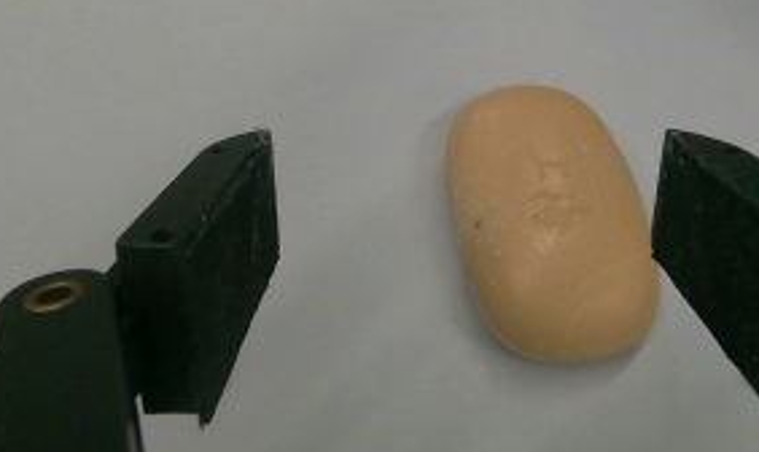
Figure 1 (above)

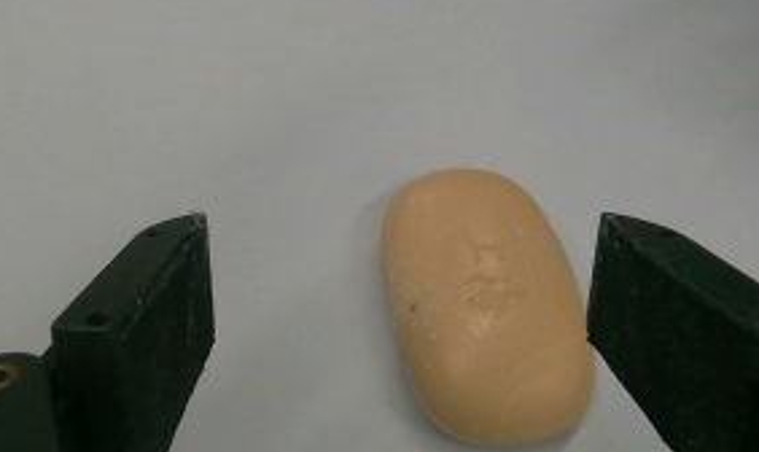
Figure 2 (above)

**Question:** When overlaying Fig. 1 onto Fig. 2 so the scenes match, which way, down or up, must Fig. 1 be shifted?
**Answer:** down

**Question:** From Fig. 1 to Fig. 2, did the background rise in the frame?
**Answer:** no

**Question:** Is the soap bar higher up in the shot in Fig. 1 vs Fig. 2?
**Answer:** yes

